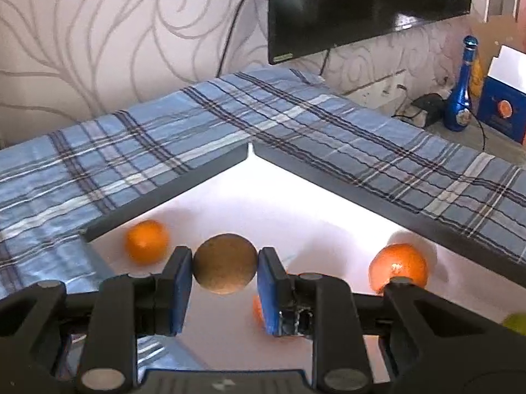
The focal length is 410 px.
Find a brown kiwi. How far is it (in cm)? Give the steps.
Location: (224, 263)
Opposite edges: (225, 233), (225, 294)
Size in the image = 294 - 233 = 61 px
True size ≈ 2.3 cm
Distance from the camera = focal length × true size / size in the image = 410 × 2.3 / 61 = 15.5 cm
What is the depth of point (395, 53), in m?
1.105
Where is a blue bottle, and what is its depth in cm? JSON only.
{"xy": [463, 89], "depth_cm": 116.1}
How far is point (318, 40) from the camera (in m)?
0.758
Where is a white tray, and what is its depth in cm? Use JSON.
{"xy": [171, 188], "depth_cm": 33.1}
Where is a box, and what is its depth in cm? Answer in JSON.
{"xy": [518, 103], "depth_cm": 111.4}
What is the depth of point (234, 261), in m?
0.145
